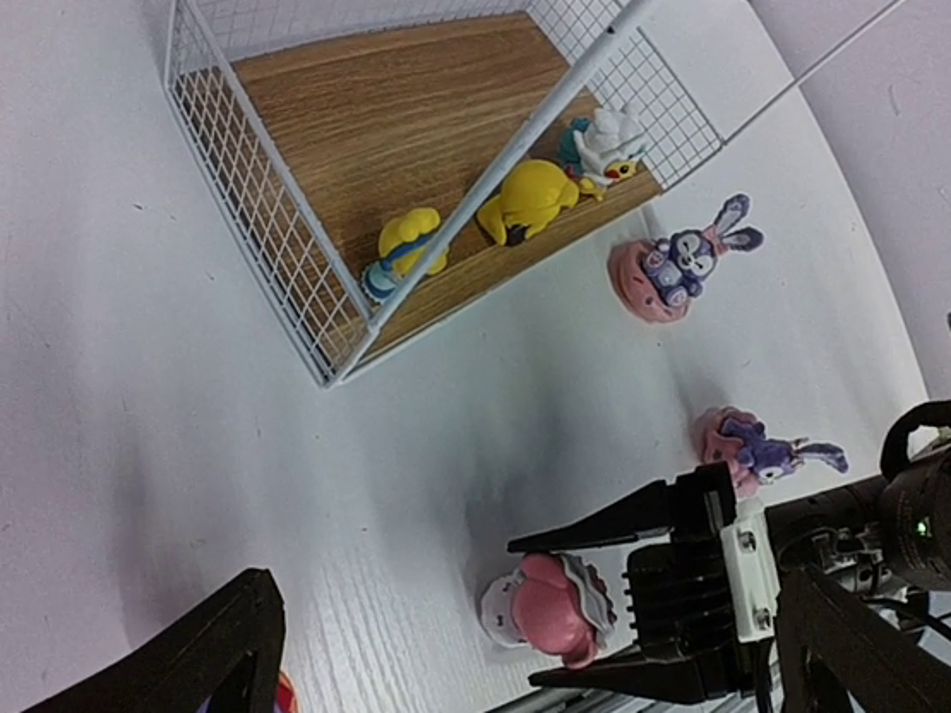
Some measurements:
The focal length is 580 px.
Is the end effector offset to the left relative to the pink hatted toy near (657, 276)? yes
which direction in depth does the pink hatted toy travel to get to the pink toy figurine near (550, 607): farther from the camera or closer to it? closer
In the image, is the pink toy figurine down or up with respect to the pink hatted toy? down
